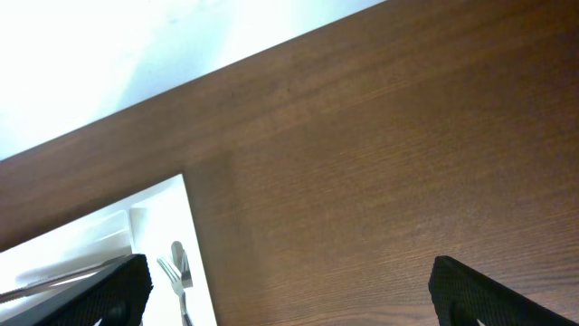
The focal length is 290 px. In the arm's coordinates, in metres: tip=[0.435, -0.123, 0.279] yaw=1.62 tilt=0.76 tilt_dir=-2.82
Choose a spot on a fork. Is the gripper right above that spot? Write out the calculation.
Fork: pixel (167, 266)
Going straight down, the gripper lands at: (345, 257)
Error right in the image ≈ -0.245 m
Error up in the image ≈ -0.016 m
Image right, in the arm's axes = (cos(yaw), sin(yaw)) = (cos(1.62), sin(1.62)) = (-0.049, 0.999)
Image up, in the arm's axes = (-sin(yaw), cos(yaw)) = (-0.999, -0.049)
Move = error right × image right + error up × image up = -0.245 × (-0.049, 0.999) + (-0.016) × (-0.999, -0.049) = (0.028, -0.244) m
Target = tip + move = (0.435, -0.123) + (0.028, -0.244) = (0.463, -0.367) m
Length of the move = √(0.028² + (-0.244)²) = 0.246 m
Lined up (within 0.02 m)? 0.246 ≥ 0.02, so no
